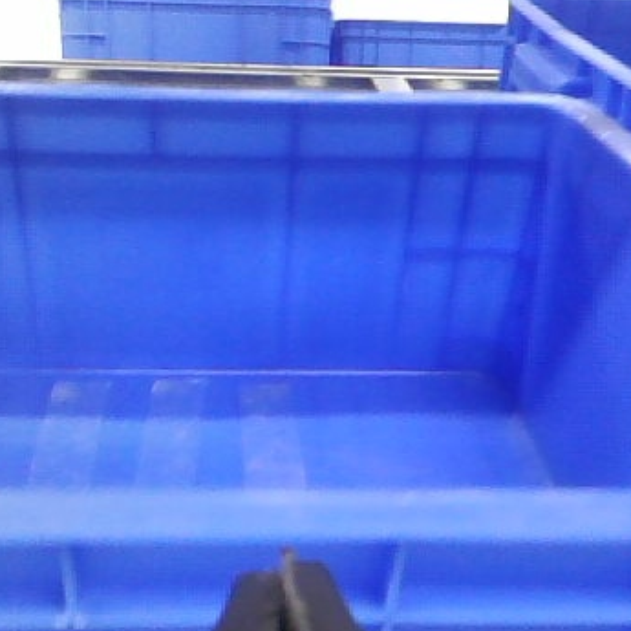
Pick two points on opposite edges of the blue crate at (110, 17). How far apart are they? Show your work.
Actual size ≈ 40.7 cm
Edges: (61, 18), (330, 26)
Size in pixels = √((330 − 61)² + (26 − 18)²) = 269 px
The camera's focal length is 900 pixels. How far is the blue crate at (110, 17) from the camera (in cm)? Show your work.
Distance from the camera = focal length × actual size / size in pixels = 900 × 40.7 / 269 = 136.2 cm
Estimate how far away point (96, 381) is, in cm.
50.5
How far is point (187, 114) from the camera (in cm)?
43.6
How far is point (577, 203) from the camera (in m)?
0.426
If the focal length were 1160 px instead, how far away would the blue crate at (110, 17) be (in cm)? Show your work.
Distance from the camera = focal length × actual size / size in pixels = 1160 × 40.7 / 269 = 175.5 cm
